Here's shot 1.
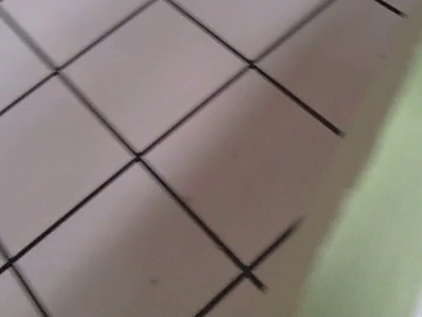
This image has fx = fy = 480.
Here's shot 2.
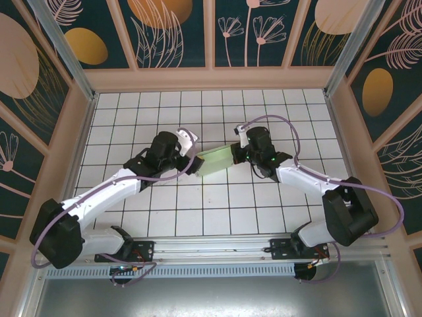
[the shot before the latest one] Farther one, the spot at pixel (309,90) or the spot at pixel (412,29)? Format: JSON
{"result": "spot at pixel (309,90)"}
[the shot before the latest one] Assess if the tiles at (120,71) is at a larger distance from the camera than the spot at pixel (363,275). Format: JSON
{"result": true}
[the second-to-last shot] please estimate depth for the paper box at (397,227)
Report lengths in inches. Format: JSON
{"result_in": 6.4}
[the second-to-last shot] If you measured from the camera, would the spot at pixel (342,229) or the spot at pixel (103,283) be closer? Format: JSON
{"result": "spot at pixel (342,229)"}
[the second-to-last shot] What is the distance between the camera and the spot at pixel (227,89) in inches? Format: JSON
{"result_in": 12.6}
